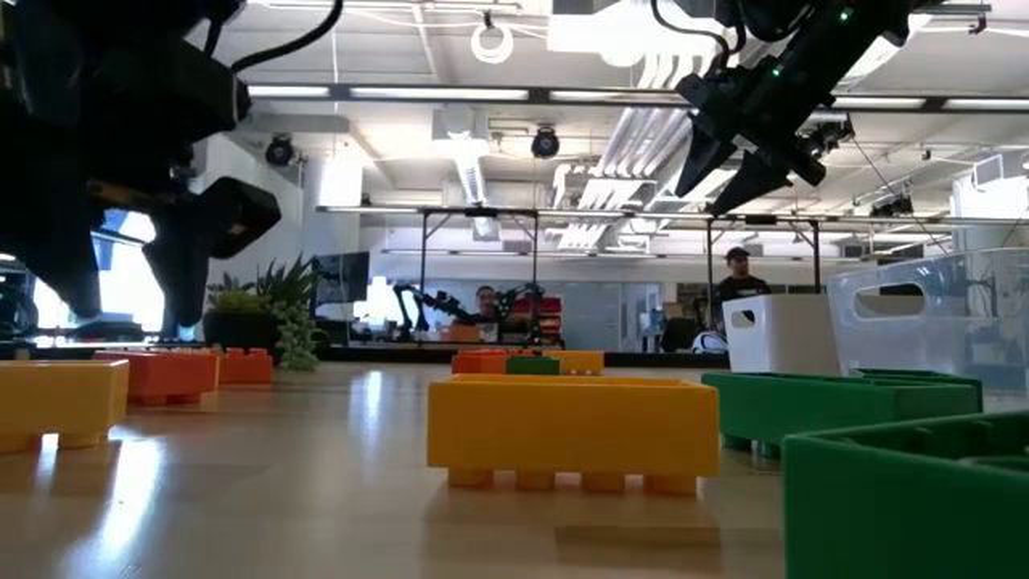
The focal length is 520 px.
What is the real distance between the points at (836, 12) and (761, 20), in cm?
5.9
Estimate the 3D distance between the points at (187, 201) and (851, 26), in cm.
51.0
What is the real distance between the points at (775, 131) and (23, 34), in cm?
53.5
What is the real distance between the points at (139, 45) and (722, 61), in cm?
46.5
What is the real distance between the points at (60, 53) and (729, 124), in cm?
46.0
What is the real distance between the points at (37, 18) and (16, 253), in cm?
14.4
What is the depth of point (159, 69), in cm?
24.9
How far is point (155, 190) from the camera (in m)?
0.303
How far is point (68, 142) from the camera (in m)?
0.253
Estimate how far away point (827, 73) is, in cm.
44.6
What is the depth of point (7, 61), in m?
0.318
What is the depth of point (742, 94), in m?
0.500
